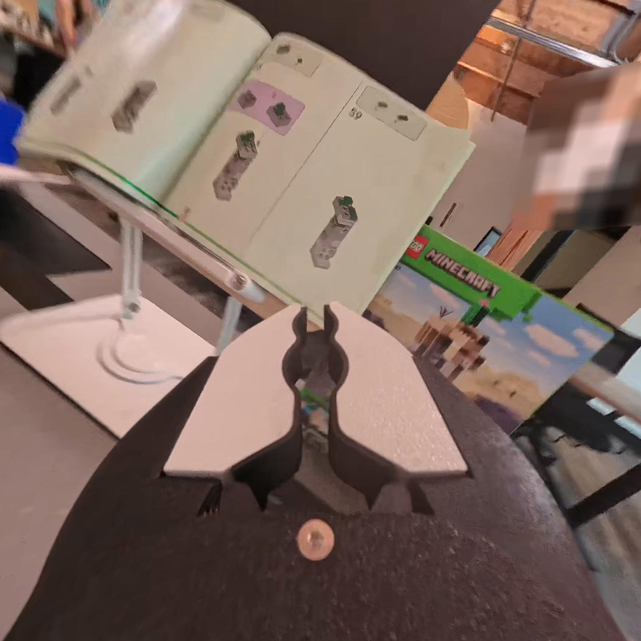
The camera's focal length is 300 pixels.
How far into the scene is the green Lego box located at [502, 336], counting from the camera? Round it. 27 centimeters
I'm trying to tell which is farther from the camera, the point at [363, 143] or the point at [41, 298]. the point at [41, 298]
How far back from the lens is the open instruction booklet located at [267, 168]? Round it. 23 centimeters
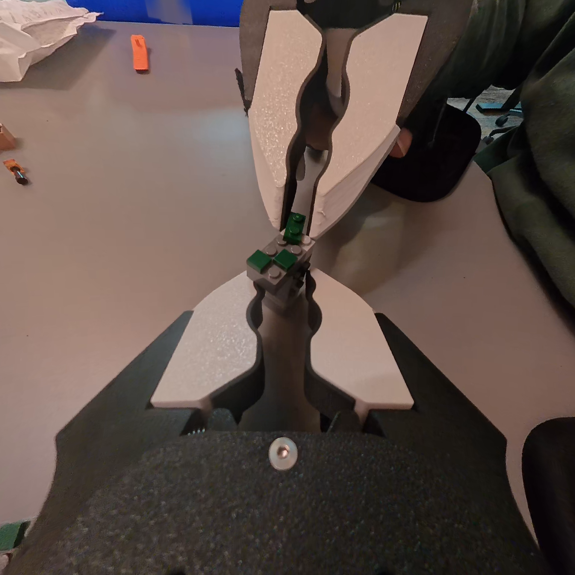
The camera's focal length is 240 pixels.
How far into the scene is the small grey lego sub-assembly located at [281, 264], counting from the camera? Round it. 10 centimeters
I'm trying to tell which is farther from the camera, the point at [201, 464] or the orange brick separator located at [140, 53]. the orange brick separator located at [140, 53]
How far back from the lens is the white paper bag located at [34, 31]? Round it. 26 centimeters
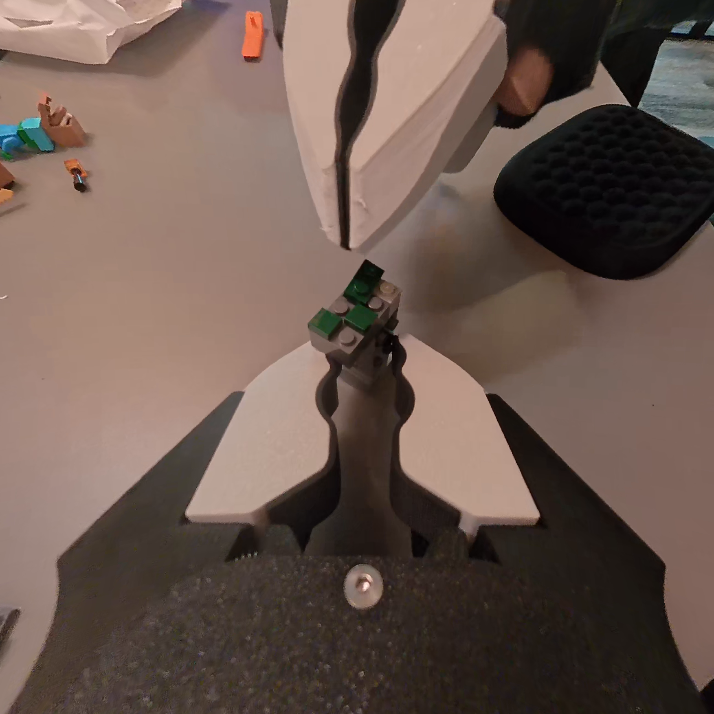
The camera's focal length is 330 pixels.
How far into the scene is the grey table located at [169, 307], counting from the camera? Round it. 19 centimeters
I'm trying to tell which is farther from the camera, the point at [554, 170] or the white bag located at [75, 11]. the white bag located at [75, 11]
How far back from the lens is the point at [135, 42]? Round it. 32 centimeters
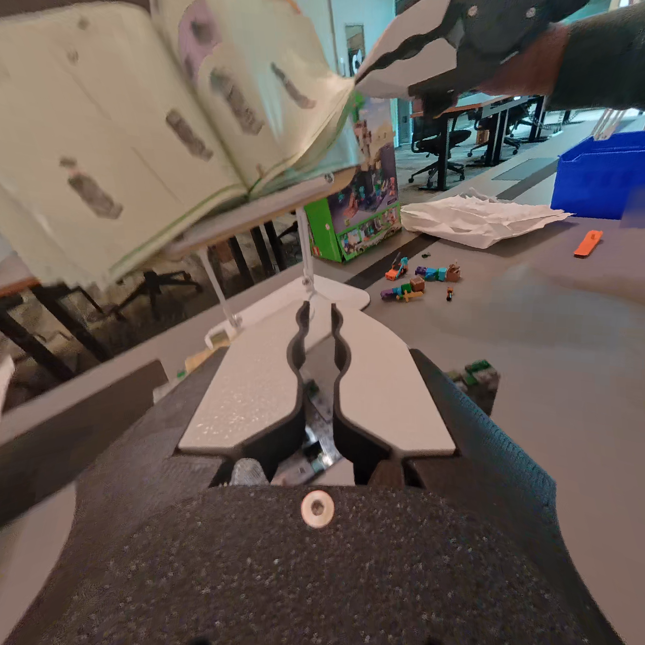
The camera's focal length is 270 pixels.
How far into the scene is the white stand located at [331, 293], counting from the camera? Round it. 44 centimeters
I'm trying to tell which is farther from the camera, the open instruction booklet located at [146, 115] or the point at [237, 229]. the point at [237, 229]
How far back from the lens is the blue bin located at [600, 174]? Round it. 44 centimeters
